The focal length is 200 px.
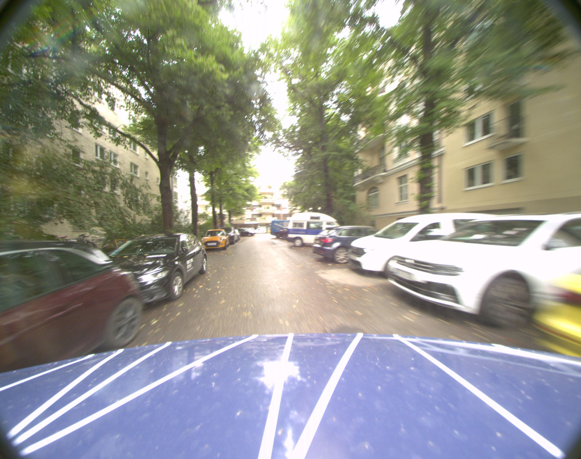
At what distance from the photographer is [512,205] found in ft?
34.8

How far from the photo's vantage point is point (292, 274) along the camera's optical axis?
701 centimetres

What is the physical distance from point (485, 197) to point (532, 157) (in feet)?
8.51

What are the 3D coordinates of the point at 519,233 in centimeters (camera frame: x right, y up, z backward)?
(372, -2, -334)

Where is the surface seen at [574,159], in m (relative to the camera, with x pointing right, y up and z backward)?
(11.78, 2.99, -8.49)

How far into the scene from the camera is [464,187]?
513 inches

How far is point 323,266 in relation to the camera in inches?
317

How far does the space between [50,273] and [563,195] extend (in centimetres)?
1583

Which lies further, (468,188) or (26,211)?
(468,188)

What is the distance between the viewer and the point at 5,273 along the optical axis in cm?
175

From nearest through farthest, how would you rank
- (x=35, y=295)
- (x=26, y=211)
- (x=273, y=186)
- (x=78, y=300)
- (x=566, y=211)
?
(x=35, y=295)
(x=78, y=300)
(x=26, y=211)
(x=566, y=211)
(x=273, y=186)

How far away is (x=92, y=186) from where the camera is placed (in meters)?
6.56

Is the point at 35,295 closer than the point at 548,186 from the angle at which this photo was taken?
Yes

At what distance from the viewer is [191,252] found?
5.98m

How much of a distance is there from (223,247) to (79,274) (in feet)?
37.8

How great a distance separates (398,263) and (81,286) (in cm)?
478

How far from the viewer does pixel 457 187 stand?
13.4 m

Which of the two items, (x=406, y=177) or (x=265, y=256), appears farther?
(x=406, y=177)

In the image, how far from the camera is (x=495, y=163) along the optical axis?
11.3 metres

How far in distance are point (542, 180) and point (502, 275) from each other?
11.4 meters

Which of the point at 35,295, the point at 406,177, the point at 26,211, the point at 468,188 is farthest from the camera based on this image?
the point at 406,177

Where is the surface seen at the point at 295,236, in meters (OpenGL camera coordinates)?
(0.30, -0.30, -13.87)

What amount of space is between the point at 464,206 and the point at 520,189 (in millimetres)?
2857
